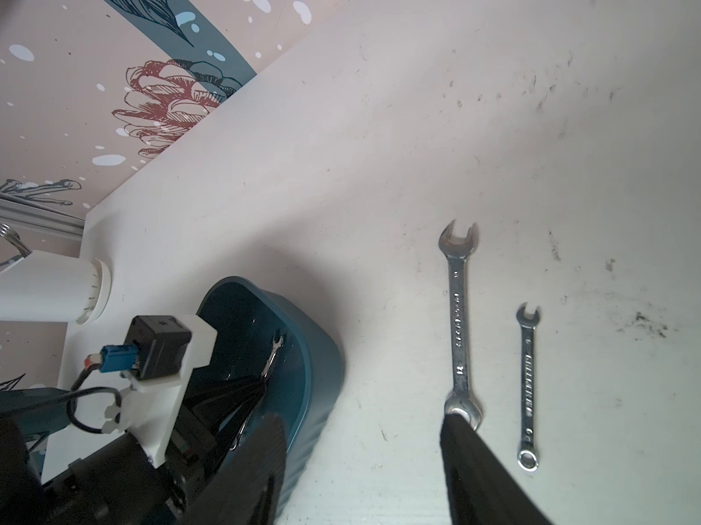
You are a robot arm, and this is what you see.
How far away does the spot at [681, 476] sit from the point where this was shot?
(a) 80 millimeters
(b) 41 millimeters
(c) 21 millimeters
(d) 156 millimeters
(d)
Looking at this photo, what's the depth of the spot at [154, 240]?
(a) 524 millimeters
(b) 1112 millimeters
(a)
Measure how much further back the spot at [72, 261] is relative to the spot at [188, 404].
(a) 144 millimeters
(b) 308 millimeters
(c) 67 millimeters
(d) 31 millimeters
(b)
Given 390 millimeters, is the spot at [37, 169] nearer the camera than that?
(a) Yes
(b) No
(b)
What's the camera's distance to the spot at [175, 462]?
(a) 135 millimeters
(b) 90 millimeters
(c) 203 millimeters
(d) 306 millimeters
(c)
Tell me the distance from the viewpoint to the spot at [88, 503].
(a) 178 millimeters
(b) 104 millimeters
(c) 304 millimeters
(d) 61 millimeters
(a)
